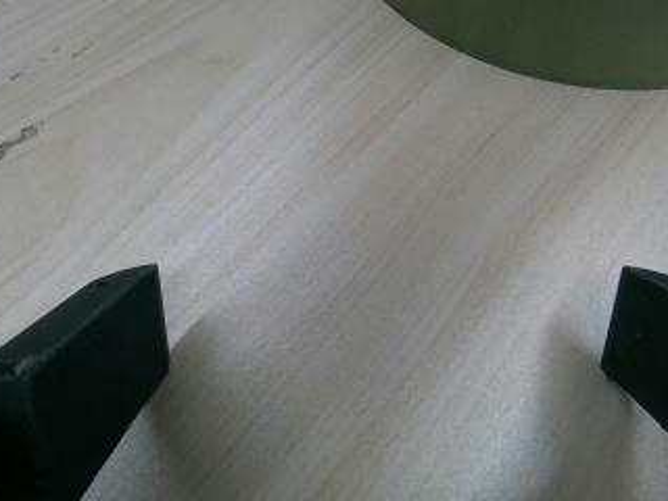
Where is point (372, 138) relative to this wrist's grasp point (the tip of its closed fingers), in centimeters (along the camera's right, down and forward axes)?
(-0.2, -3.8, 1.2)

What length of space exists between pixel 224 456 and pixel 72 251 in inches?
2.43

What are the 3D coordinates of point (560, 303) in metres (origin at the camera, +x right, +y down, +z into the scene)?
(0.052, 0.012, 0.103)

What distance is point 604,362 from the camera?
9.6 cm

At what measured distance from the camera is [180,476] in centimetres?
8.8

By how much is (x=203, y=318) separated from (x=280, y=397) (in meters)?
0.025

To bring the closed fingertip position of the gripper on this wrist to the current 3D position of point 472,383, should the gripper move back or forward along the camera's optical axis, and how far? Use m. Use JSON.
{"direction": "back", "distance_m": 0.018}

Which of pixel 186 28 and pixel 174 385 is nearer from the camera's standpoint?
pixel 174 385

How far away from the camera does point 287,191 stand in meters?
0.118

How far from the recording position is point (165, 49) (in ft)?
0.466

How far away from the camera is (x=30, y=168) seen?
12.2 centimetres

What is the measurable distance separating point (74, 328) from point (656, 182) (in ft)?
0.445

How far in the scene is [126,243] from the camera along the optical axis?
11.1cm

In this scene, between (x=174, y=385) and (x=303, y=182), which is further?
(x=303, y=182)

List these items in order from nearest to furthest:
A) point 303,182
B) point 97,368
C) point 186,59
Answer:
1. point 97,368
2. point 303,182
3. point 186,59

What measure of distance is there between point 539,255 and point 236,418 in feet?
0.257

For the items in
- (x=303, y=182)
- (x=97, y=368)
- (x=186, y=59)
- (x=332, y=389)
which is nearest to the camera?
(x=97, y=368)

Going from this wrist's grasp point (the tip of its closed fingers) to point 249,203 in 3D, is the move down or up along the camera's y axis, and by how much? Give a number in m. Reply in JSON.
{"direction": "up", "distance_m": 0.019}

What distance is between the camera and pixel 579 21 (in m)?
0.114

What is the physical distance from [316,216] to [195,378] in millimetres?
47

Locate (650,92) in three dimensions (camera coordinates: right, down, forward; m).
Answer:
(0.094, -0.047, 0.131)

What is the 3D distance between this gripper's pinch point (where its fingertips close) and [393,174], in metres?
0.029

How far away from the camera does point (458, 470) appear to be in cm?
8.8

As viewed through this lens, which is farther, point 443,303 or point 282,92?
point 282,92

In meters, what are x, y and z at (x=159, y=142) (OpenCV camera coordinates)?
(-0.048, -0.030, 0.125)

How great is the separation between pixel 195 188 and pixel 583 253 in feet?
0.323

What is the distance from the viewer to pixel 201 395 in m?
0.095
